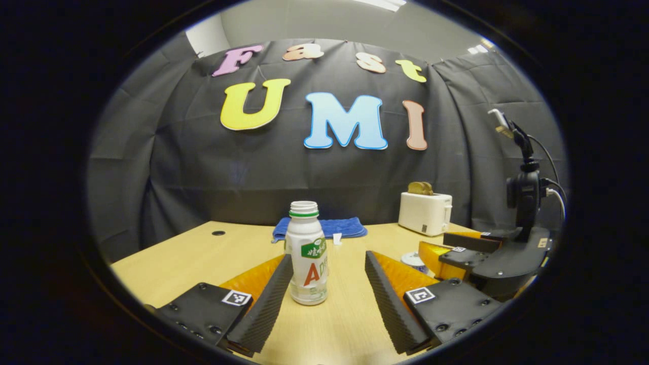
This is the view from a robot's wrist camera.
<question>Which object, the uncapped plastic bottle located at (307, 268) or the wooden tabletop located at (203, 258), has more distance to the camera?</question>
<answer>The wooden tabletop is farther.</answer>
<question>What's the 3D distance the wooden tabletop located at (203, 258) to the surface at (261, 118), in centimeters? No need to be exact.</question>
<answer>I get 69 cm.</answer>
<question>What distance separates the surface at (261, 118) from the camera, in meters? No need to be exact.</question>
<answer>Depth: 0.66 m.</answer>
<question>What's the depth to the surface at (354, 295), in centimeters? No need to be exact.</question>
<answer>Depth: 23 cm.</answer>
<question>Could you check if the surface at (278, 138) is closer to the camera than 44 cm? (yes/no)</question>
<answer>No.</answer>
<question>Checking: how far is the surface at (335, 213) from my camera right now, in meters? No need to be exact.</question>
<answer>Approximately 0.69 m.</answer>
